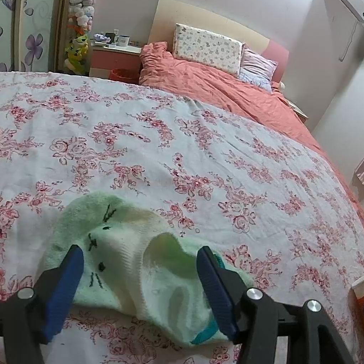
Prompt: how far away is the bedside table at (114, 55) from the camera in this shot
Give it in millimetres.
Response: 1575 mm

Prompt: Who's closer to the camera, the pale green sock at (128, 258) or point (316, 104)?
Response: the pale green sock at (128, 258)

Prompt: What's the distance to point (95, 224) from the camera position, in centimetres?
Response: 12.2 cm

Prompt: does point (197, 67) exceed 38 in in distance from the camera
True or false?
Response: true

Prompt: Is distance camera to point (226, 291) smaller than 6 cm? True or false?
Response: false

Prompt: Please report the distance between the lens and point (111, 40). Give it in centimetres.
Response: 161.3 cm

